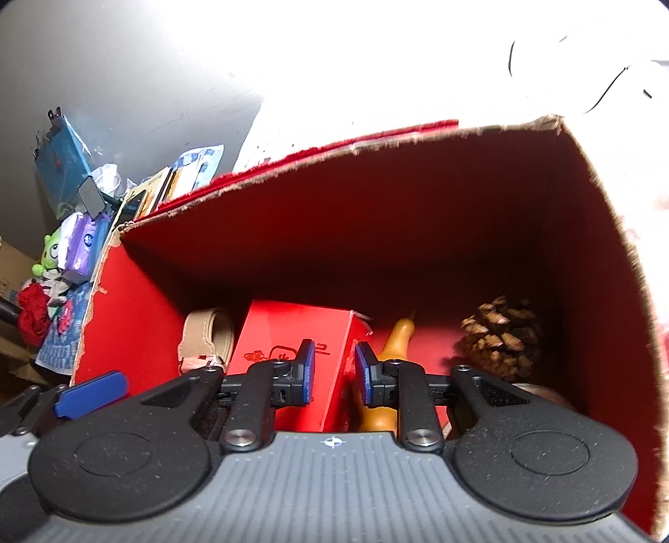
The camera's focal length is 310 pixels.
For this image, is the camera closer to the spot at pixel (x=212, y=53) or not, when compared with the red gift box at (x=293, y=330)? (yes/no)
no

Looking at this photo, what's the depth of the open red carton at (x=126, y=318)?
20.4 cm

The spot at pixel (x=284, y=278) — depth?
26.9 cm

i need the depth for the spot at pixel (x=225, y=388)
8.2 cm

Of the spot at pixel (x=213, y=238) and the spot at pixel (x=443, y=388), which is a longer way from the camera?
the spot at pixel (x=213, y=238)

